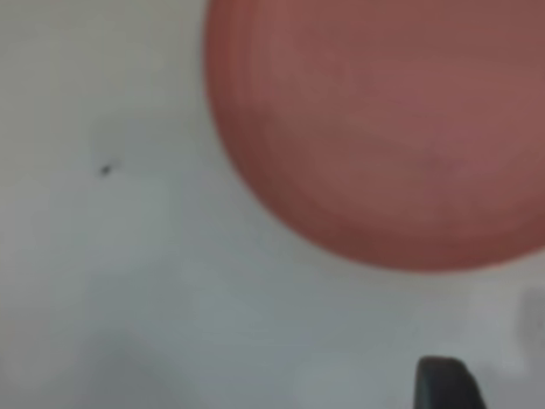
What's the length of the vector from the spot at (218, 324) to the spot at (524, 0)? Give it in m. Digits only.

0.188

If I drew a straight line from the spot at (395, 313) to the spot at (325, 56), how long would it be? Give it in m. Digits only.

0.115

Which is more close to camera, the spot at (32, 272) or the spot at (479, 116)?

spot at (479, 116)

